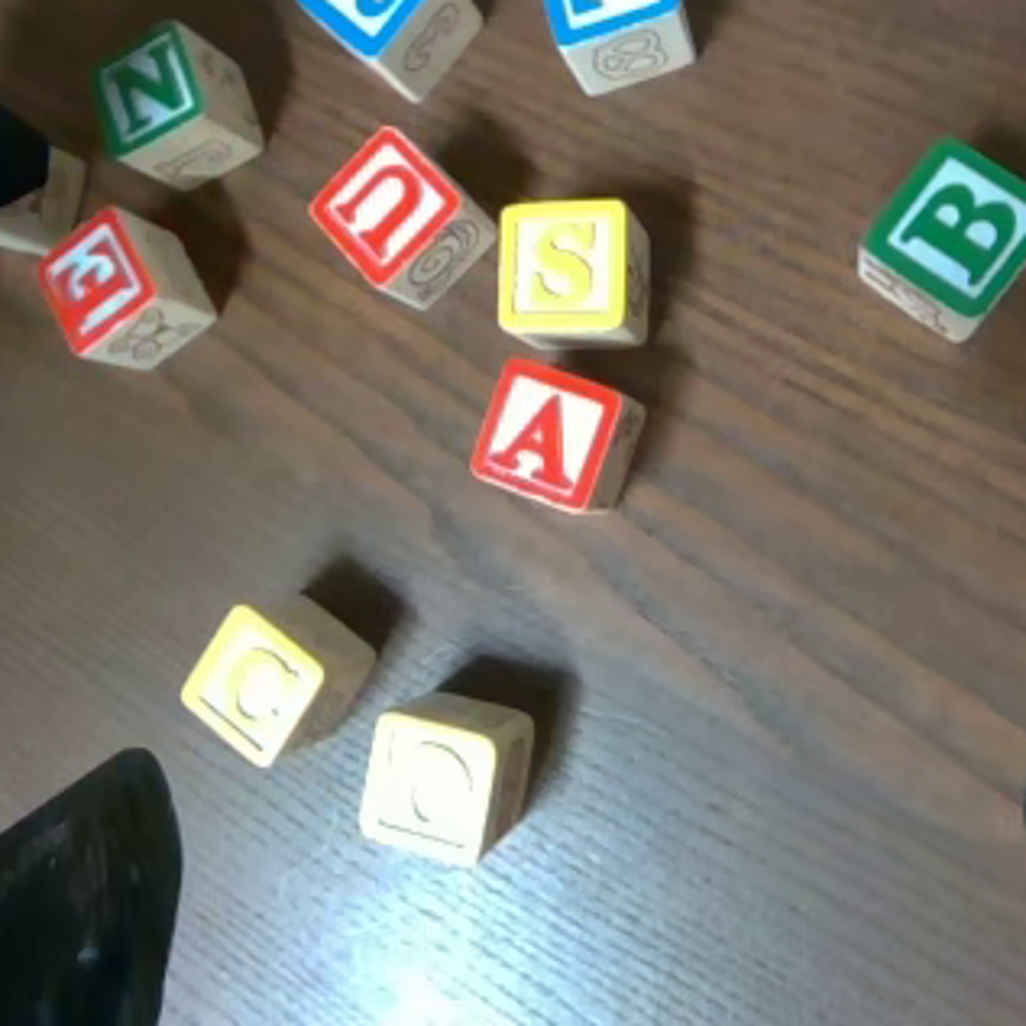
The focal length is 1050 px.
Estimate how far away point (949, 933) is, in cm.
23.7
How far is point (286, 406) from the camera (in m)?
0.290
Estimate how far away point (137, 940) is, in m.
0.087
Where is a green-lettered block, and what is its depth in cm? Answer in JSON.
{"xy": [959, 231], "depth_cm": 22.0}
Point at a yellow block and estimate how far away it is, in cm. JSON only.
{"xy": [448, 765], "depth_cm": 23.9}
